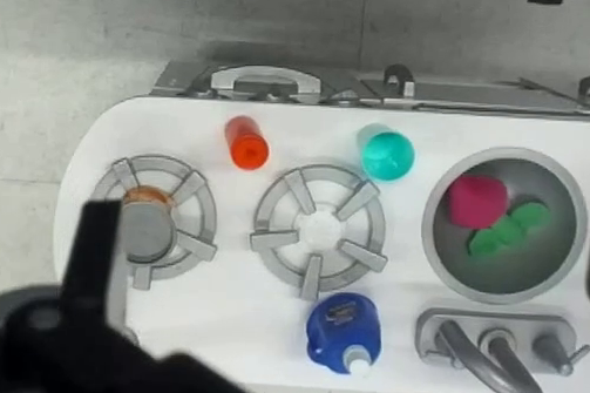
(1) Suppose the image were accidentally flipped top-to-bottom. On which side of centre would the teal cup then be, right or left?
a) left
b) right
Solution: b)
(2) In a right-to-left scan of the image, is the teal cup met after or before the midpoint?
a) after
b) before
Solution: b)
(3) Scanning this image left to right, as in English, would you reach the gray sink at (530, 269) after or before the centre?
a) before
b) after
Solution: b)
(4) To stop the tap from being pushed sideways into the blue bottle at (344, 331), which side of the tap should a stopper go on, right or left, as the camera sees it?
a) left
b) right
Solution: a)
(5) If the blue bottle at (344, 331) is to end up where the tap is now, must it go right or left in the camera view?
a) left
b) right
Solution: b)
